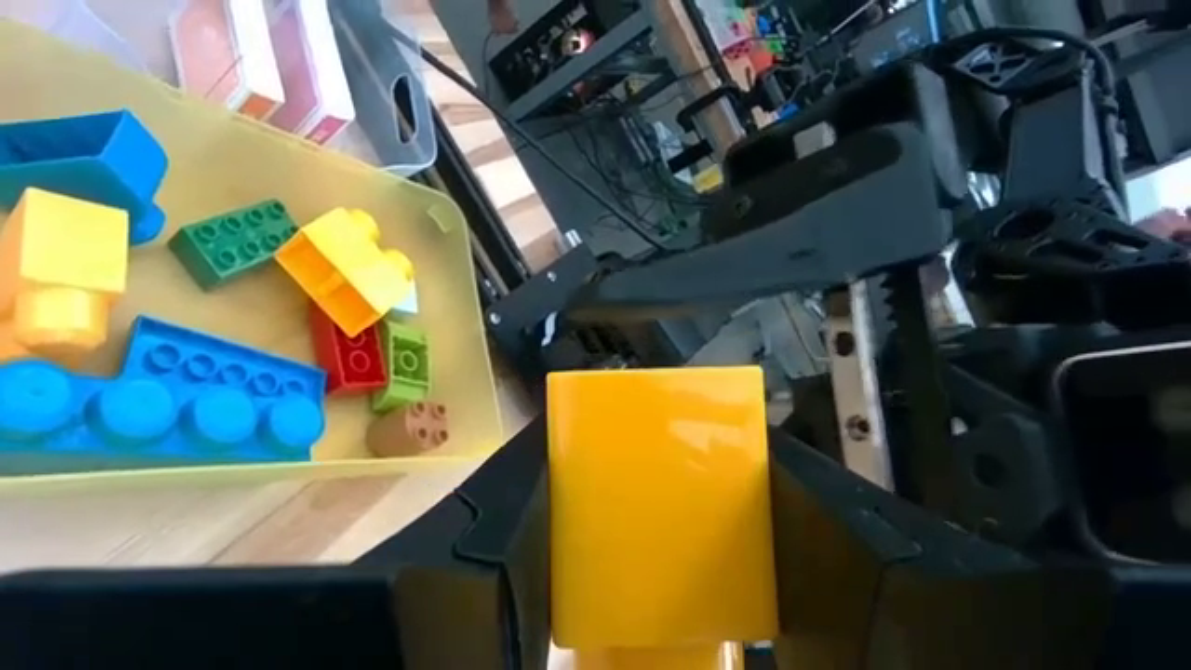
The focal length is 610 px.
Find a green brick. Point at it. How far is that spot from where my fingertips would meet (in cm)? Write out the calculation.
Where the fingertips would meet: at (655, 446), depth ≈ 11.0 cm
Green brick: at (229, 242), depth ≈ 32.9 cm
Forward = object depth - fingertip depth = 32.9 - 11.0 = 21.9 cm
Right of the fingertips ≈ -21.3 cm
Down from the fingertips ≈ -7.3 cm
Total distance = sqrt(forward^2 + right^2 + down^2) = sqrt(21.9^2 + (-21.3)^2 + (-7.3)^2) = 31.4 cm
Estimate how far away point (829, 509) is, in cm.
6.9
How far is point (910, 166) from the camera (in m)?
0.123
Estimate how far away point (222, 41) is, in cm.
32.9
